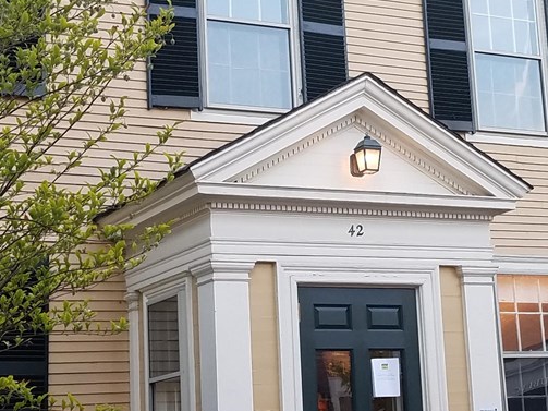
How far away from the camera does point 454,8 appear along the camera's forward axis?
12.5 m

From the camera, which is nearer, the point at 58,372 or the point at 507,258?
the point at 58,372

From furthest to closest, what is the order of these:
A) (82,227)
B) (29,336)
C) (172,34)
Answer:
1. (172,34)
2. (29,336)
3. (82,227)

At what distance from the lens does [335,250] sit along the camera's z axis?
9732 mm

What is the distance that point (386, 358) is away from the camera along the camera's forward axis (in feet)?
32.5

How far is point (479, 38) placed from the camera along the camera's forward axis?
12.7 metres

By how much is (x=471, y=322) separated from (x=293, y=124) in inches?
82.3

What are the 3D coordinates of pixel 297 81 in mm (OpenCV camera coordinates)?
(217, -1105, 11643)

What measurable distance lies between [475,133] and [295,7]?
208 centimetres

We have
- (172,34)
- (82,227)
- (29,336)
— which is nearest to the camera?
(82,227)

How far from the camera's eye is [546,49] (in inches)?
506

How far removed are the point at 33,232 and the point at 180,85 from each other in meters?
5.52

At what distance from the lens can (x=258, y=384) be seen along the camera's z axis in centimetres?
932

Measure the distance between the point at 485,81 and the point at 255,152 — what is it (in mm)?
3937

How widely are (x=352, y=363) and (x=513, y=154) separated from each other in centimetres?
355

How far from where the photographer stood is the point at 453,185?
10.2 m

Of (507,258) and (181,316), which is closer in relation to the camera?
(181,316)

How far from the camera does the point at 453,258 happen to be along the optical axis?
10154mm

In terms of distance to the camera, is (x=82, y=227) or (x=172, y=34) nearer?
(x=82, y=227)

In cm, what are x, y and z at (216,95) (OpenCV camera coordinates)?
(-49, -95, 1131)

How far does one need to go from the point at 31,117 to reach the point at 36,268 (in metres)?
0.70

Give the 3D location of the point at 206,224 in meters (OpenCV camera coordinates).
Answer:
(-0.47, 0.13, 9.35)

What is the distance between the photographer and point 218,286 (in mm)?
9250
